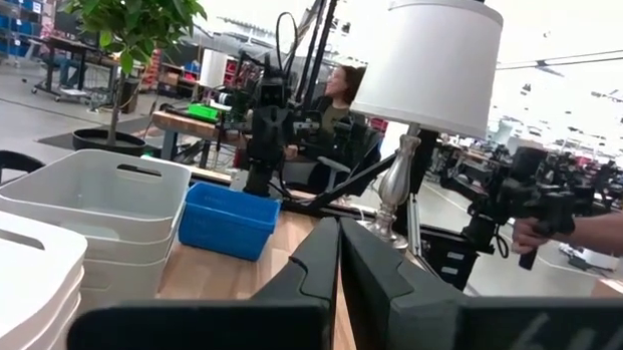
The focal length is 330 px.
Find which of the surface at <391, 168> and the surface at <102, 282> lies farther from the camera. surface at <391, 168>
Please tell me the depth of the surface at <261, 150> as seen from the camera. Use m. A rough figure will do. 0.74
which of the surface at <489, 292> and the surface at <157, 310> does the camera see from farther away surface at <489, 292>
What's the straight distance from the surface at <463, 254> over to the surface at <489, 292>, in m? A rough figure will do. 2.21
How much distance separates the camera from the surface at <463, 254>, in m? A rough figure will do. 0.84
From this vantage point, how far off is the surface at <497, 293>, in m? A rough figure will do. 2.64
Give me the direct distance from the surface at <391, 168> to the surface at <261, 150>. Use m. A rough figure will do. 0.29
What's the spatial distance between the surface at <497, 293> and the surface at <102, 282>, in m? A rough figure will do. 3.03
